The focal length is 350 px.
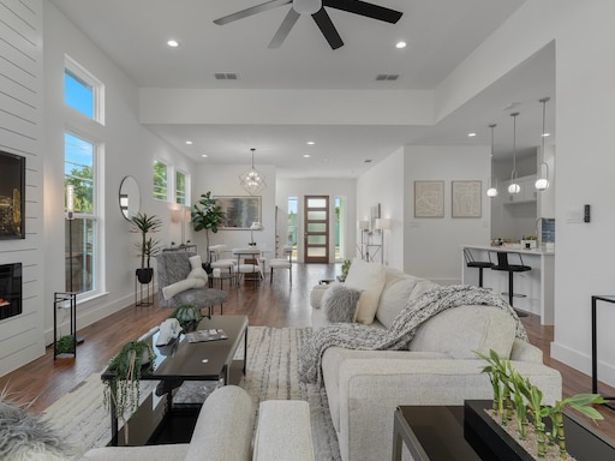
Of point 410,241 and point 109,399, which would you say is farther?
point 410,241

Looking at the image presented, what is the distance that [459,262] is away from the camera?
7.64 m

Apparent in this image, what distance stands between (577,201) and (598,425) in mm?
1790

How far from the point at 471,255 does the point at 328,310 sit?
14.9 feet

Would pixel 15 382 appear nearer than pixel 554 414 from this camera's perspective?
No

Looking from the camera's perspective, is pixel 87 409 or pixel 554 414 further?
pixel 87 409

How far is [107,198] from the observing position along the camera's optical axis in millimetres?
4680

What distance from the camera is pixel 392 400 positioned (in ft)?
4.72

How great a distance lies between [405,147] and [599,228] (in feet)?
16.2

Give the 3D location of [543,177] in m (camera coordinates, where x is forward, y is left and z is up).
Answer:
(7.32, -4.70, 1.07)

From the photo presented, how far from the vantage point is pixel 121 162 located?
513 centimetres

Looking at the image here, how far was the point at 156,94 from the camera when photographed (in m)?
5.77

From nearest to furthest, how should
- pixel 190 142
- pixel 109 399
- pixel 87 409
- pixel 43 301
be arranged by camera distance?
pixel 109 399 < pixel 87 409 < pixel 43 301 < pixel 190 142

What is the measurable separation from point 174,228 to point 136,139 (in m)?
2.51

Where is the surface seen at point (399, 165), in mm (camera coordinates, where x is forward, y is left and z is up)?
(7903, -2003, 1442)

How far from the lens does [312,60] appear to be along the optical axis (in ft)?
15.9

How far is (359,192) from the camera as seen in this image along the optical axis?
1235cm

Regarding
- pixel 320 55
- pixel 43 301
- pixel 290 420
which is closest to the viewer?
pixel 290 420

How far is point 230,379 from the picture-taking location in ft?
8.01

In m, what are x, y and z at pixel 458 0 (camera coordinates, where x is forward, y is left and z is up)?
(3.65, -1.51, 2.32)

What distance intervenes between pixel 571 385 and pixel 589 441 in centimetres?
222

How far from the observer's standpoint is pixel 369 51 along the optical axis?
15.2 ft

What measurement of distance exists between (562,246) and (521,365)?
2.35 m
